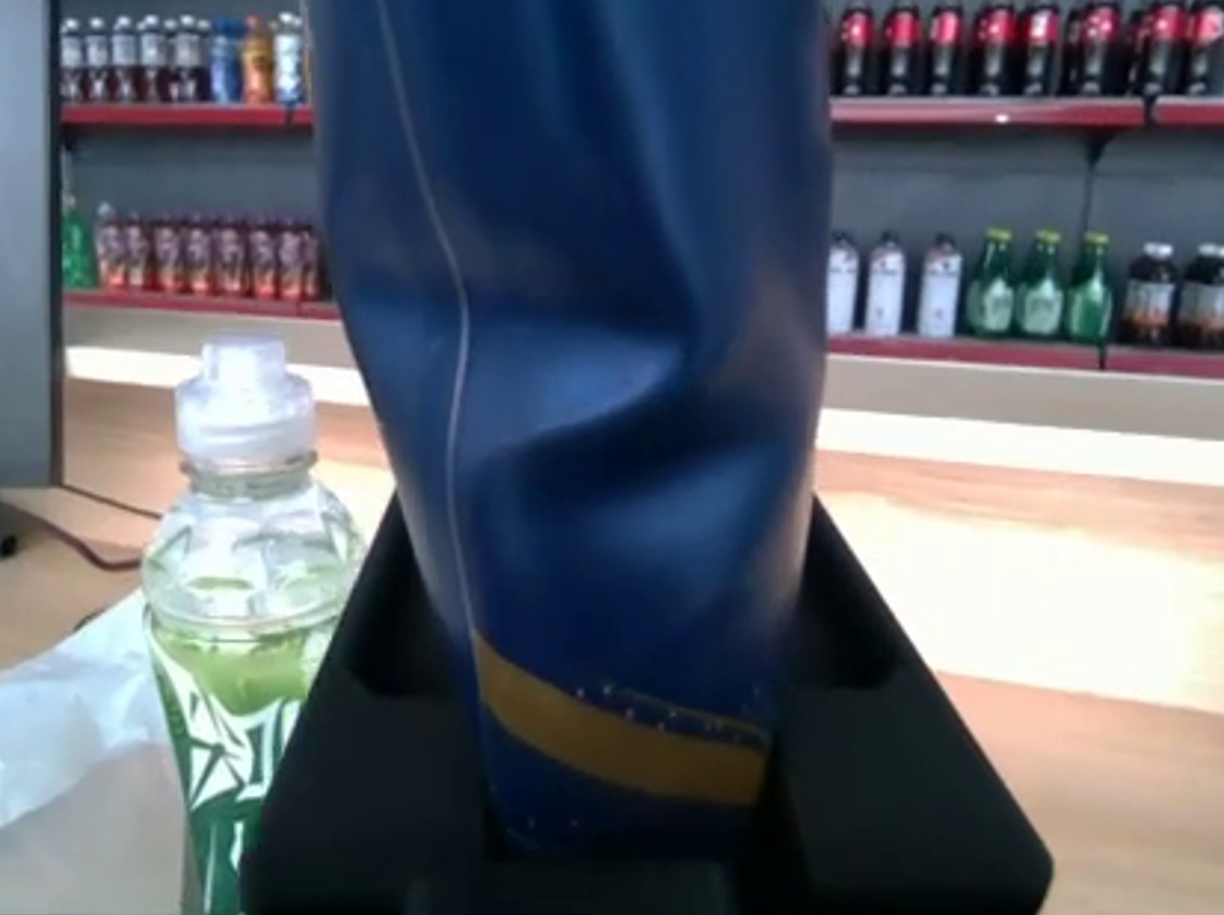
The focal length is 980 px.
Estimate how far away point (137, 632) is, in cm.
36.2
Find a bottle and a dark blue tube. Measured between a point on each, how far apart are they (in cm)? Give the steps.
Bottle: at (940, 291), depth: about 187.5 cm
Dark blue tube: at (531, 265), depth: about 5.5 cm
Difference across the image: about 84.4 cm
Depth difference = 187.5 - 5.5 = 182.0 cm
Distance = sqrt(difference across the image^2 + depth difference^2) = sqrt(84.4^2 + 182.0^2) = 200.6 cm
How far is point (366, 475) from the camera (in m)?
0.672
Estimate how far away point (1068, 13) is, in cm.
174.0
